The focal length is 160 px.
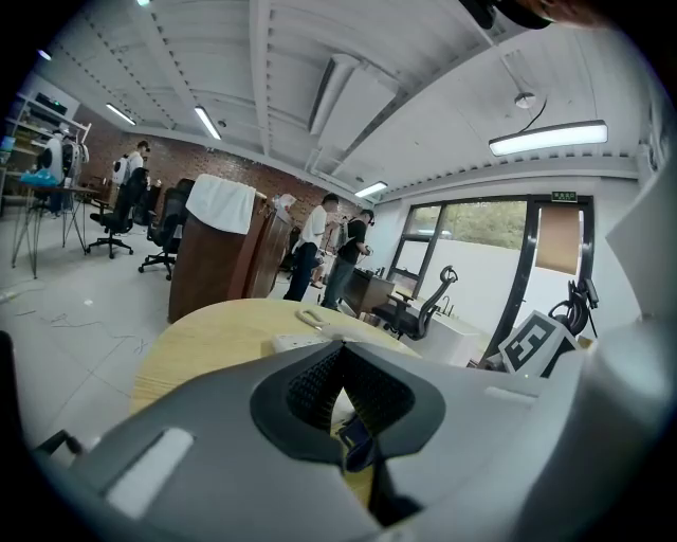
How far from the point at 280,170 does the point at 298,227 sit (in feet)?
5.208

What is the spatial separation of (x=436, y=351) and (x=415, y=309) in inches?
23.09

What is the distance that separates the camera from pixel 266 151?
3.274 m

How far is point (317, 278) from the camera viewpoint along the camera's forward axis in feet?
11.266

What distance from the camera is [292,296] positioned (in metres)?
1.901

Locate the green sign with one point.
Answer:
[562,195]

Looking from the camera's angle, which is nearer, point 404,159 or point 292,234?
point 404,159

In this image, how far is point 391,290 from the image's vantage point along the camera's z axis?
2.364 metres

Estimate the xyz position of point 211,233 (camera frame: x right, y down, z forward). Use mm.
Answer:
(-649, -163, 667)

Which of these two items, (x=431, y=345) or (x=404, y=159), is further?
(x=404, y=159)

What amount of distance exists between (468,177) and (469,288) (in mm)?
1766

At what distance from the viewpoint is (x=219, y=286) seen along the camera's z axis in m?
0.716

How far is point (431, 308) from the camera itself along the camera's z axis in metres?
1.410

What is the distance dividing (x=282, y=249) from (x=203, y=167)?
3.882 meters

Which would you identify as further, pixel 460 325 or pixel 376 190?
pixel 376 190

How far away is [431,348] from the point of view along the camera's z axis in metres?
1.567

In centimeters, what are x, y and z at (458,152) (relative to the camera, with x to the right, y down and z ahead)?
(173.7, -165.6, 171.8)

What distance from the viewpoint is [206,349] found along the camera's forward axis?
188mm
